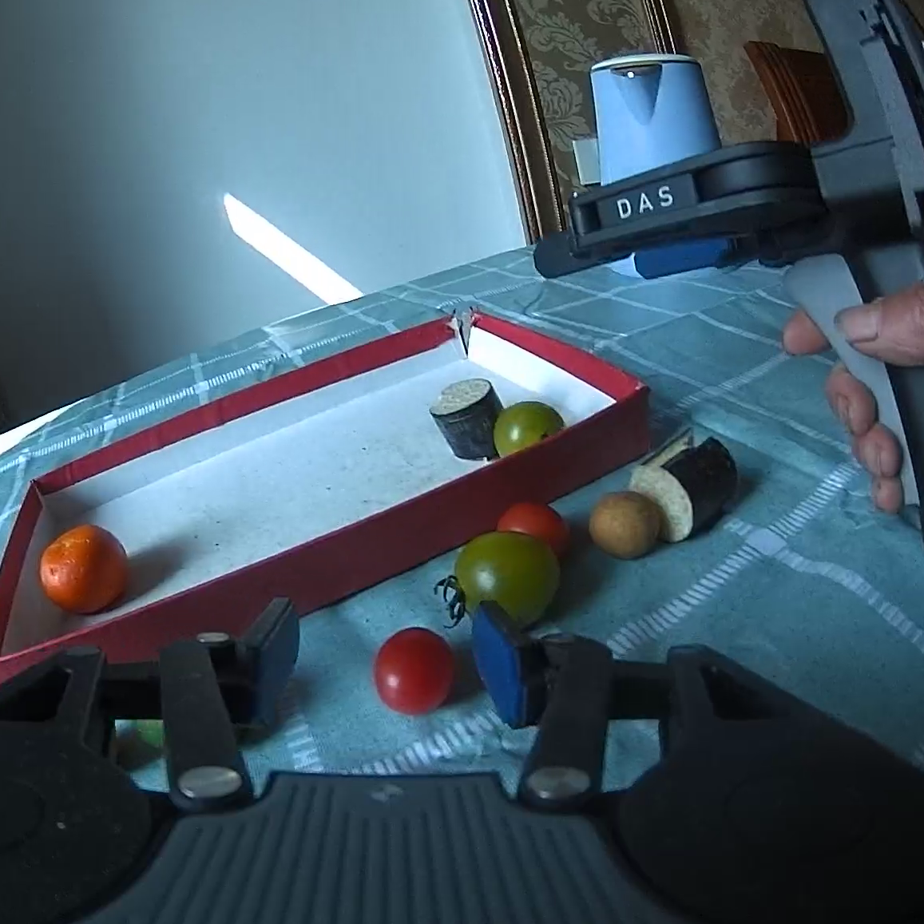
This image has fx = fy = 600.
The z-distance from the camera to the green tomato at pixel (508, 577) is 0.18 m.
Checking the red tray against the checked tablecloth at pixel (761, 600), the one with less depth is the checked tablecloth.
For the tangerine versus the red cherry tomato at pixel (413, 669), the deeper object is the tangerine.
